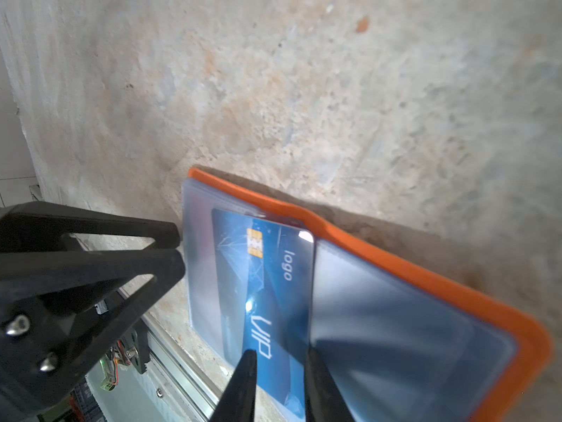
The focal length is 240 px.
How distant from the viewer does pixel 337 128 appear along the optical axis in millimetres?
82

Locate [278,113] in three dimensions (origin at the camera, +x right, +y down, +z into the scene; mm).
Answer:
(-1, -35, 94)

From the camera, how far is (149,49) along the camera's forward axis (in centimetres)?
13.3

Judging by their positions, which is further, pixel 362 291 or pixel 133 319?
pixel 133 319

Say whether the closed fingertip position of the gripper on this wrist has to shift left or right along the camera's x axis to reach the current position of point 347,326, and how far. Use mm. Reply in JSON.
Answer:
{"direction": "right", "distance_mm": 26}

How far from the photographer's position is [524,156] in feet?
0.188

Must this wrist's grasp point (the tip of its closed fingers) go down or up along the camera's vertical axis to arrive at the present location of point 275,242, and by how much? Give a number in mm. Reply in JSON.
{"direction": "up", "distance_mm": 45}

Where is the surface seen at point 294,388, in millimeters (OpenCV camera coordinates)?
(6, 74, 100)

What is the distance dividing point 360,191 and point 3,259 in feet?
0.433

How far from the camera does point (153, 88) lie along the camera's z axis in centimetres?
13.9

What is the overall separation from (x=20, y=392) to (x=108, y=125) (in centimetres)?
16.3

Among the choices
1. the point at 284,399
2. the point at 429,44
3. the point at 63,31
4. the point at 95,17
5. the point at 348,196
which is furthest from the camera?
the point at 63,31

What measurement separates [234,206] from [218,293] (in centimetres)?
4.8

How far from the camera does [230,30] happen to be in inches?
3.90

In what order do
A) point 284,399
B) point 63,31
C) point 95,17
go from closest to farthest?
point 284,399 < point 95,17 < point 63,31

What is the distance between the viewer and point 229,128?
11.1 centimetres

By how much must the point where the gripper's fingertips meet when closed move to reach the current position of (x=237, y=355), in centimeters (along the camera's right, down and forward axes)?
(-2.1, 1.6, 3.2)

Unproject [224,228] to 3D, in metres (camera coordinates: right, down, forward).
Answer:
(-0.026, 0.008, 0.111)

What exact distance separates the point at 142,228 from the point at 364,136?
0.132m

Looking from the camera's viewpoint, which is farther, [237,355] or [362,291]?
[237,355]

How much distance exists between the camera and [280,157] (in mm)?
98

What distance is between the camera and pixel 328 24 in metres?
0.077

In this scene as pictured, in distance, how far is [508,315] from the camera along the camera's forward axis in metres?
0.061

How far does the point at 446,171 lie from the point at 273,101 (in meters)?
0.063

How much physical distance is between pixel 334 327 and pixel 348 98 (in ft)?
0.237

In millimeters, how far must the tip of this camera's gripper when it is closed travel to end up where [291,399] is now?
28

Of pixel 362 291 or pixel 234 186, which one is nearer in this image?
pixel 362 291
